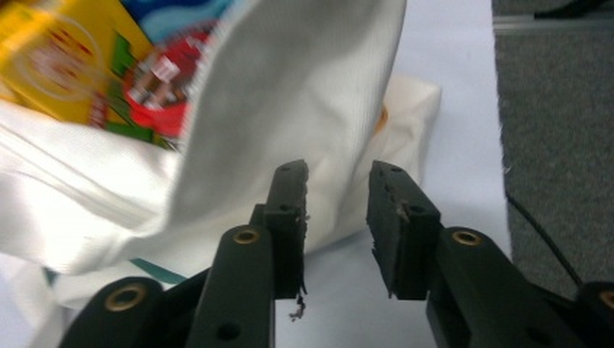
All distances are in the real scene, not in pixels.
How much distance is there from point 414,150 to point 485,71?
89 mm

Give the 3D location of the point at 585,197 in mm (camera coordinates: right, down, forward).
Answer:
(666, 57, 745)

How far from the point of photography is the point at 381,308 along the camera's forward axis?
14.2cm

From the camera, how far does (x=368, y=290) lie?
14.8 centimetres

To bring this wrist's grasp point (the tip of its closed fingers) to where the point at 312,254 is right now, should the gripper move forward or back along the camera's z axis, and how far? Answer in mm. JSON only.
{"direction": "forward", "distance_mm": 52}

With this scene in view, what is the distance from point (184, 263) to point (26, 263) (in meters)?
0.135

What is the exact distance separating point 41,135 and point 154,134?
0.048m

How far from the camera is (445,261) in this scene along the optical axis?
66mm

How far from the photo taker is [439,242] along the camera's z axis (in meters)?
0.070

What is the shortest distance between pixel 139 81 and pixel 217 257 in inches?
4.65

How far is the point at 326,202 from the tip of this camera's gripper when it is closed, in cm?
1.8

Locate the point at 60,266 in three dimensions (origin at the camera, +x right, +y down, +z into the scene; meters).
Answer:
(-0.100, 0.038, 0.127)

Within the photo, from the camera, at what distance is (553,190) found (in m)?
0.770

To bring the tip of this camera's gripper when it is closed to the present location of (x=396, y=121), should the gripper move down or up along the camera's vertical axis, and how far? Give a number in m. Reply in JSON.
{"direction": "up", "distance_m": 0.036}

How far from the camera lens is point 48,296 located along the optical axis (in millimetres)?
177

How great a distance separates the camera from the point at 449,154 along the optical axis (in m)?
0.176

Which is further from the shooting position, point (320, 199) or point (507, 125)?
point (507, 125)

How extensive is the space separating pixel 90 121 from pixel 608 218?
3.215ft

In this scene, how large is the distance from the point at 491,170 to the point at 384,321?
95 millimetres

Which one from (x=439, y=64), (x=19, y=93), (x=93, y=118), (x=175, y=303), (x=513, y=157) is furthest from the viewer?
(x=513, y=157)

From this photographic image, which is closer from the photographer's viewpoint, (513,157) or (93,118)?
(93,118)

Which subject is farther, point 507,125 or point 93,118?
point 507,125

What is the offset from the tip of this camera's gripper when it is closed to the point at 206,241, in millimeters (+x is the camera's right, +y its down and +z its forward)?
(-52, 23, 23)

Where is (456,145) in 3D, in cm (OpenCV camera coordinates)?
(8.5, -1.6, 17.8)

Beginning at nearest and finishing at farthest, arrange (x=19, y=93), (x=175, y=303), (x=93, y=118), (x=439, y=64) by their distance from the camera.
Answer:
(x=175, y=303) < (x=19, y=93) < (x=93, y=118) < (x=439, y=64)

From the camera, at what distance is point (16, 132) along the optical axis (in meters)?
0.135

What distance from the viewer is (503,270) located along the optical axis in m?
0.059
